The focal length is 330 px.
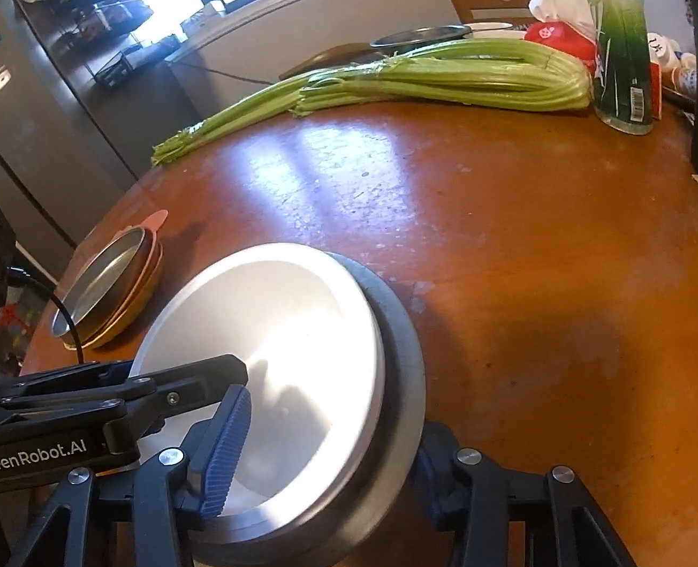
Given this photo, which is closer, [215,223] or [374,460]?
[374,460]

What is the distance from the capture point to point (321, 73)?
0.434m

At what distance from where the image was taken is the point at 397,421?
83 mm

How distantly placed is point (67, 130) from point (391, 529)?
3.789ft

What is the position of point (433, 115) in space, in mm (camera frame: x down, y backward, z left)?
(-185, -322, -96)

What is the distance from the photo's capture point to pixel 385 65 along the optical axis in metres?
0.337

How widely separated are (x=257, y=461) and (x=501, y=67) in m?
0.380

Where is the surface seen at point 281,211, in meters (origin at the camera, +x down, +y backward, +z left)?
(-0.064, -0.281, 0.059)

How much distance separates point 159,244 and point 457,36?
472 millimetres

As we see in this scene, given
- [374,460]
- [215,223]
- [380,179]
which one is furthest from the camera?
[215,223]

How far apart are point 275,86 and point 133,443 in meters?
0.557

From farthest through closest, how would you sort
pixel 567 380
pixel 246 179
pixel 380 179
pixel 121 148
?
1. pixel 121 148
2. pixel 246 179
3. pixel 380 179
4. pixel 567 380

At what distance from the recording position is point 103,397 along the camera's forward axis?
0.081m

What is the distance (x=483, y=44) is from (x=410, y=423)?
1.226ft

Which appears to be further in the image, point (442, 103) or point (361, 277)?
point (442, 103)

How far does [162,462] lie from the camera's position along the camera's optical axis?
0.064 m

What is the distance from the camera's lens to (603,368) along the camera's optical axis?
0.374ft

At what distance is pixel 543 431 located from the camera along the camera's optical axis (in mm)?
109

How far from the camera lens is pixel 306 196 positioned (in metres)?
0.283

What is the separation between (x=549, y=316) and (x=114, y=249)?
39.0cm

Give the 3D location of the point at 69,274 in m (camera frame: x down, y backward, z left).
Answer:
(-0.027, -0.437, 0.500)

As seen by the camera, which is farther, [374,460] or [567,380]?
[567,380]

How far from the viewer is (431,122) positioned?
31.1 cm
